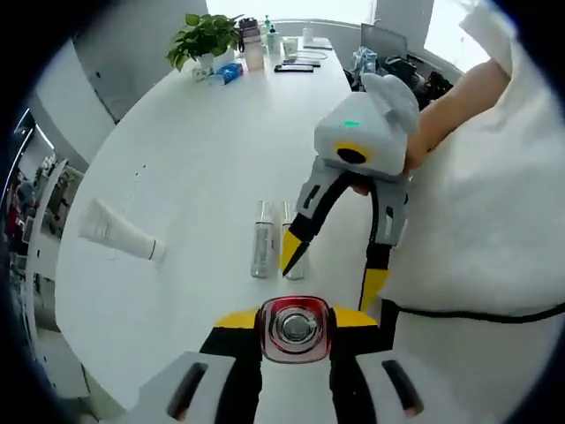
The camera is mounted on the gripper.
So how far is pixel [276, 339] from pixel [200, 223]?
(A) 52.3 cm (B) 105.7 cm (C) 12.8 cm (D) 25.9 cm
(D) 25.9 cm
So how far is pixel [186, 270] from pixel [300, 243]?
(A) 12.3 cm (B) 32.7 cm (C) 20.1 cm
(C) 20.1 cm
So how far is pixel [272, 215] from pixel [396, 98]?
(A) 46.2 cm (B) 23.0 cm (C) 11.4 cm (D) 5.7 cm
(B) 23.0 cm
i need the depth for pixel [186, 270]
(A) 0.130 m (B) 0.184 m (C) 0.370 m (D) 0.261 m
(D) 0.261 m
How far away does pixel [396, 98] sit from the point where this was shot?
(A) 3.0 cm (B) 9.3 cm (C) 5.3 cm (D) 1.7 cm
(B) 9.3 cm
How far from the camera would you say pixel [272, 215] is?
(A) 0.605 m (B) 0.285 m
(B) 0.285 m
